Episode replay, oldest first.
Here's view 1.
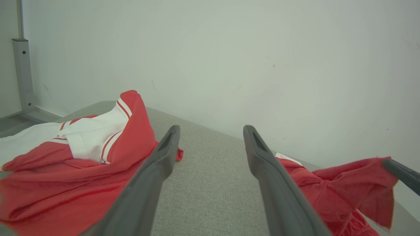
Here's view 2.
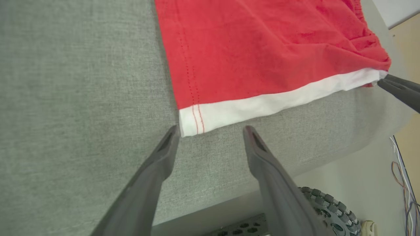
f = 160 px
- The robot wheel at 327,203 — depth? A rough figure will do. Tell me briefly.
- Depth: 37cm.
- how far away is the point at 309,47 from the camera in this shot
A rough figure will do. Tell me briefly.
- The camera is 15cm from the point at 309,47.
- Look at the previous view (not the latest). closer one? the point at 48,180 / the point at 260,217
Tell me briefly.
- the point at 48,180
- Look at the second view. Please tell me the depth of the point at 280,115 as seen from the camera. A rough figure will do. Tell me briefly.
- Approximately 16cm.
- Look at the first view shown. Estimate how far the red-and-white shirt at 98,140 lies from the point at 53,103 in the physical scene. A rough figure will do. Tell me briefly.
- I'd say 67cm.
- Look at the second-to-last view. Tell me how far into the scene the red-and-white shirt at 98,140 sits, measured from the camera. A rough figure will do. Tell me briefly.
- I'd estimate 23cm.
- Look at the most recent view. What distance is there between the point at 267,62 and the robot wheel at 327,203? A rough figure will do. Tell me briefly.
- Close to 43cm.
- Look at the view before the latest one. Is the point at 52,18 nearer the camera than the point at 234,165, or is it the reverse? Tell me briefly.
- The point at 234,165 sits closer.
